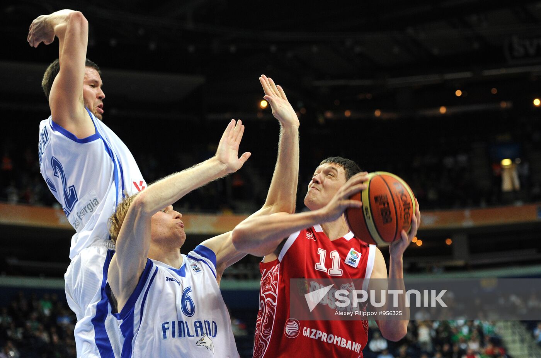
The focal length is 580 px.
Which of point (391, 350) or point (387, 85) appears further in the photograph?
point (387, 85)

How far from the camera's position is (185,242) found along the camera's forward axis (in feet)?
81.3

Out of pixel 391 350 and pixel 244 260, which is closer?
pixel 391 350

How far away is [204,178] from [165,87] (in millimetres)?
23618

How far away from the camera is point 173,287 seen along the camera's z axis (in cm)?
361

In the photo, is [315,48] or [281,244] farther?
[315,48]

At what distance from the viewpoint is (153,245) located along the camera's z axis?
3.79 meters

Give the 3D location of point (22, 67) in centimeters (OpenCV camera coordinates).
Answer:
(-973, -437, 2264)

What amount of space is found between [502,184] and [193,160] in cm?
1466

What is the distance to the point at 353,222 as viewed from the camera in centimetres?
307

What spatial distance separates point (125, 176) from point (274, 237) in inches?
56.4

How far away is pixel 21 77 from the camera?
77.8 ft

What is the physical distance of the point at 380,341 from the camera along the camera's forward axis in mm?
18984

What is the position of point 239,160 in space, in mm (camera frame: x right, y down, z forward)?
(-186, -107, 3398)

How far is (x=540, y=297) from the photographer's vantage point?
2280 cm

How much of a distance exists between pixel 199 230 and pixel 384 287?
20530 mm

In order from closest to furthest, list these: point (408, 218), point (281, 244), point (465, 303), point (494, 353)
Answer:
point (408, 218), point (281, 244), point (494, 353), point (465, 303)

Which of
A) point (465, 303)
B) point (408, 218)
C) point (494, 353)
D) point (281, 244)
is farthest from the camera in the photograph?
point (465, 303)

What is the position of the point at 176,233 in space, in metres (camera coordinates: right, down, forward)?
(-0.61, 0.36, 3.73)

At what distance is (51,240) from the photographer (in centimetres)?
2397

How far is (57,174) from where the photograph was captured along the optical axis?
399 cm

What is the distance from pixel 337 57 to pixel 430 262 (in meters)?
10.4

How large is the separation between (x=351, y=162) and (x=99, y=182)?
1732mm
